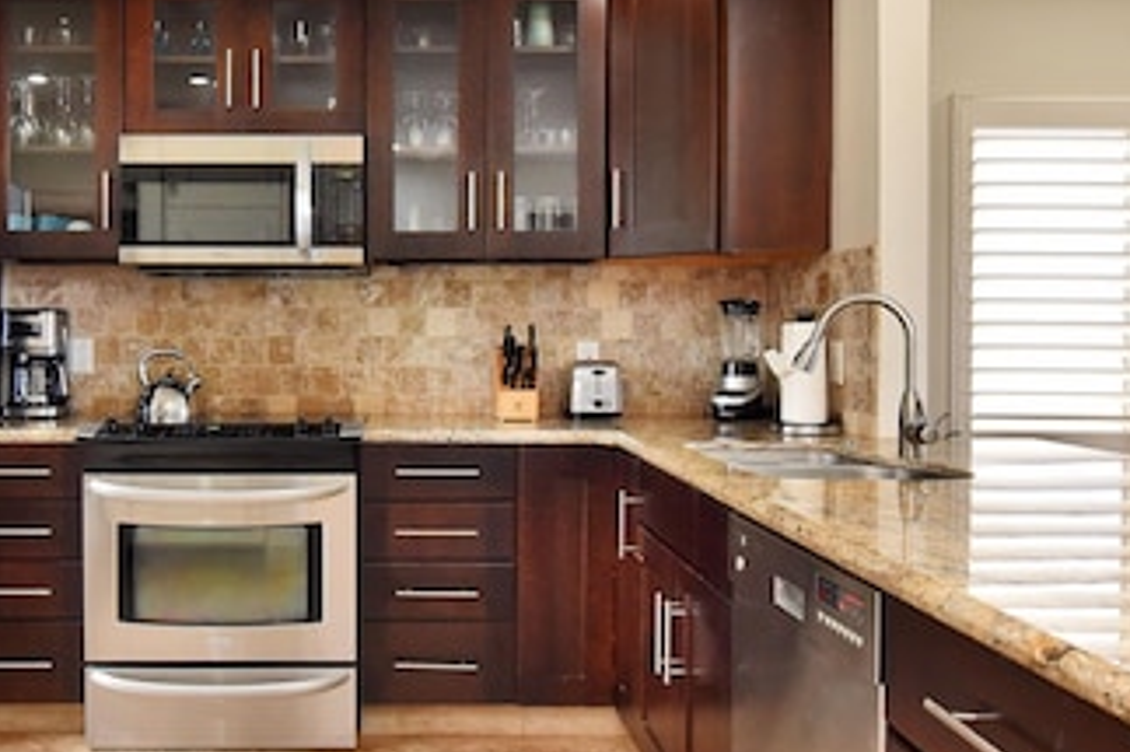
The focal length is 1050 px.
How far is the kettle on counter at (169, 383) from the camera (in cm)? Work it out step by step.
Edges: (169, 348), (169, 427)
True size ≈ 25.3 cm
Size in pixels = 427 - 348 = 79 px
Depth = focal length × true size / size in pixels = 1050 × 25.3 / 79 = 336.3 cm
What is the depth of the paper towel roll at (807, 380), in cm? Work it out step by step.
Edges: (803, 321), (805, 429)
True size ≈ 31.2 cm
Size in pixels = √((805 - 803)² + (429 - 321)²) = 108 px
Depth = focal length × true size / size in pixels = 1050 × 31.2 / 108 = 303.3 cm
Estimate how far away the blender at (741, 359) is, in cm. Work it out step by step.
Edges: (741, 297), (737, 421)
True size ≈ 40.3 cm
Size in pixels = √((741 - 737)² + (421 - 297)²) = 124 px
Depth = focal length × true size / size in pixels = 1050 × 40.3 / 124 = 341.2 cm
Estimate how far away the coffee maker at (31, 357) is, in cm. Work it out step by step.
Edges: (37, 307), (37, 420)
True size ≈ 37.7 cm
Size in pixels = 420 - 307 = 113 px
Depth = focal length × true size / size in pixels = 1050 × 37.7 / 113 = 350.3 cm
